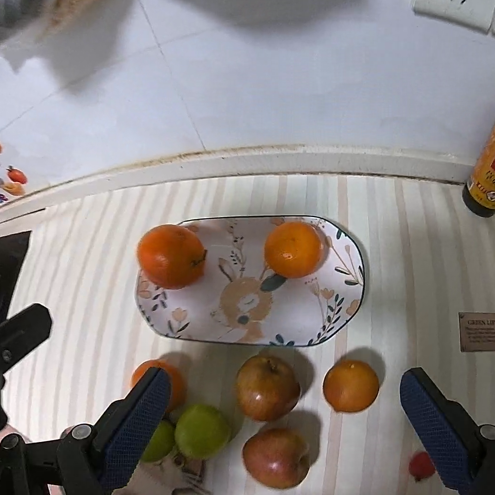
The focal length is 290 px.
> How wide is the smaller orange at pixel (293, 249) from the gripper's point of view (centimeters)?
Approximately 7 cm.
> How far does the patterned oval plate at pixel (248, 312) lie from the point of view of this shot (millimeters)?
Approximately 328 mm.
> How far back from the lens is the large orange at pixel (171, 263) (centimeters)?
Approximately 29 cm.
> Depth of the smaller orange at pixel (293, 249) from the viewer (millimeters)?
Approximately 298 mm.
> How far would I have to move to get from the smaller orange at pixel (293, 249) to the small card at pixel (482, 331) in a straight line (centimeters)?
Approximately 25 cm.
